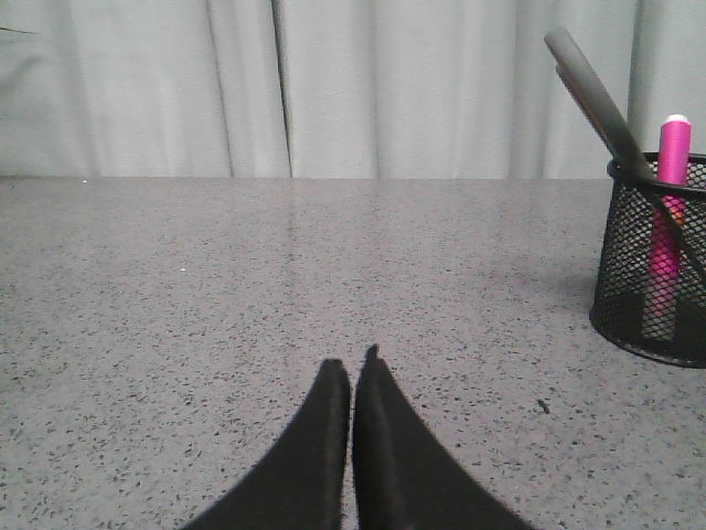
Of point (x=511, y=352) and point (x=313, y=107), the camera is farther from point (x=313, y=107).
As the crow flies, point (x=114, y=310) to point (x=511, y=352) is 9.7 inches.
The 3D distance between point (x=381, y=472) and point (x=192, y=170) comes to 25.0 inches.
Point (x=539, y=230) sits 19.1 inches from the camera.
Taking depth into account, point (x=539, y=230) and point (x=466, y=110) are 7.9 inches apart.
